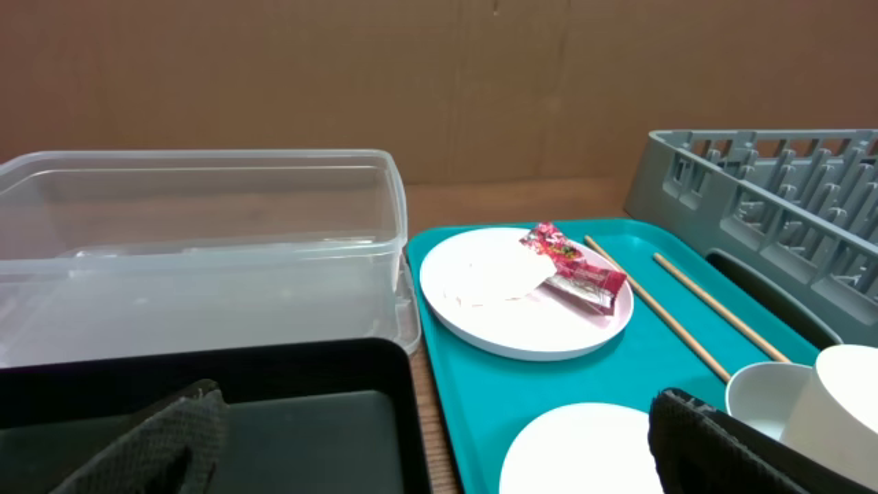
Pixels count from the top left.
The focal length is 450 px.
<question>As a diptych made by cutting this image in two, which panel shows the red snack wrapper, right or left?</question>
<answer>Right</answer>
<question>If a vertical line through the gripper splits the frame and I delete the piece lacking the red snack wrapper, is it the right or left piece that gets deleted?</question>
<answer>Left</answer>
